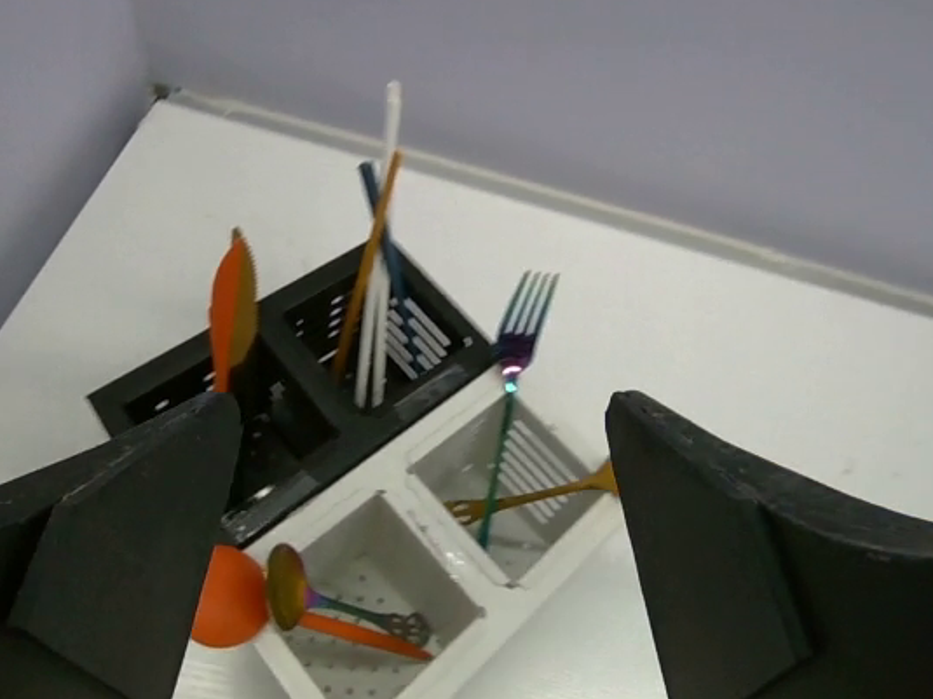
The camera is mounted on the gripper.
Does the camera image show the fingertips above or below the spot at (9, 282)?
below
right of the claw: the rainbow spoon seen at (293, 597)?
nope
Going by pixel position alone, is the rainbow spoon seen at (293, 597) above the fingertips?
nope
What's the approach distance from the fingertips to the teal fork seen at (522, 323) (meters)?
0.154 m
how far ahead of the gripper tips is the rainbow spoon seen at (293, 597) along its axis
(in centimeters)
1.2 cm
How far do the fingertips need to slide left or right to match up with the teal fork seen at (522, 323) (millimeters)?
right by 46 mm
